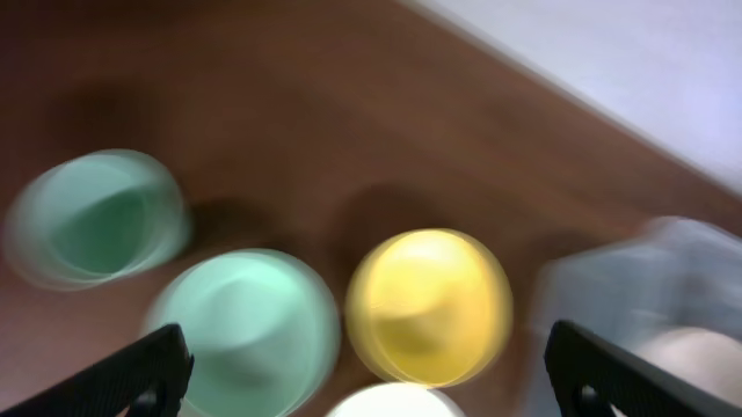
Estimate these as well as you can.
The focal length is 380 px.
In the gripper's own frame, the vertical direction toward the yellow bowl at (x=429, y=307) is down.
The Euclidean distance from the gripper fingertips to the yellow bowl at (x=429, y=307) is 258 mm.
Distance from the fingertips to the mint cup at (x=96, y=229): 303 mm.
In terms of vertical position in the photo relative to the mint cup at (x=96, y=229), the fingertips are further down.
